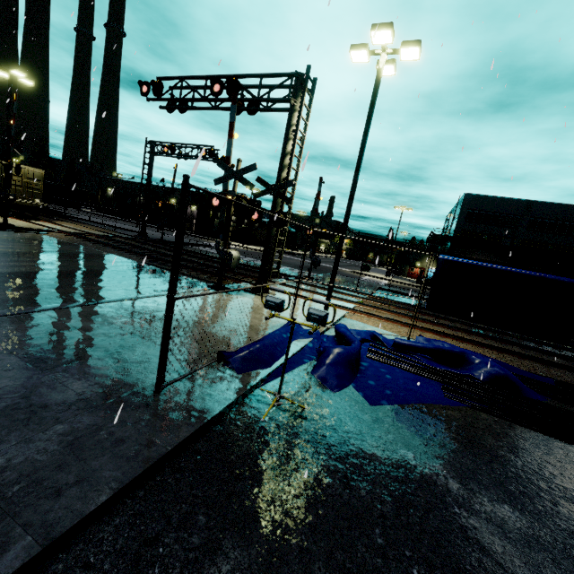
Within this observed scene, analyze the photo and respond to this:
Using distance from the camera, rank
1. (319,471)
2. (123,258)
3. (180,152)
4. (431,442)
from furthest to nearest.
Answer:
1. (180,152)
2. (123,258)
3. (431,442)
4. (319,471)

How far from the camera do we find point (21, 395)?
3.62 metres

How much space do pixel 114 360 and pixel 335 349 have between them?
4332mm

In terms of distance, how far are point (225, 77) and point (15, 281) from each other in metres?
10.9

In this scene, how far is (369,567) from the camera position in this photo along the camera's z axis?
2578 millimetres

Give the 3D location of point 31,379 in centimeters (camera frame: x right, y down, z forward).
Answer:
(-352, 128, 396)

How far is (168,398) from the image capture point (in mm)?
4141

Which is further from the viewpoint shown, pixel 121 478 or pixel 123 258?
pixel 123 258

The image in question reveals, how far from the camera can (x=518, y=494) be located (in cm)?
385

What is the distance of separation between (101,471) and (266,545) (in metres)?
1.73

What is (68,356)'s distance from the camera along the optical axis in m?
4.71

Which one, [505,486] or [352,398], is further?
[352,398]

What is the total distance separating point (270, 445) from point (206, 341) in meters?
3.16

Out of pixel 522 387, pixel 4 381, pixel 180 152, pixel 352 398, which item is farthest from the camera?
pixel 180 152

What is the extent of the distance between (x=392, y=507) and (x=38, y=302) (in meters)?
8.88

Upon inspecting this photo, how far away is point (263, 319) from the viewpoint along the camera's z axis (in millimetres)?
8898

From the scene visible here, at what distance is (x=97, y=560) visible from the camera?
2.23 metres

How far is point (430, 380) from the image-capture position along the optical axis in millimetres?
6980

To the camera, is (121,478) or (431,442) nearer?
(121,478)

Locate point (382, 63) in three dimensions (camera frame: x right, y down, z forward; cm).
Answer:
(344, -806, 1034)

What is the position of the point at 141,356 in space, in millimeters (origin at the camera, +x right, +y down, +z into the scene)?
(-2628, 1254, 5176)

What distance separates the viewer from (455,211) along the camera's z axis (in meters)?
50.4

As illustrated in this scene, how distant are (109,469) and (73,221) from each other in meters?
33.6
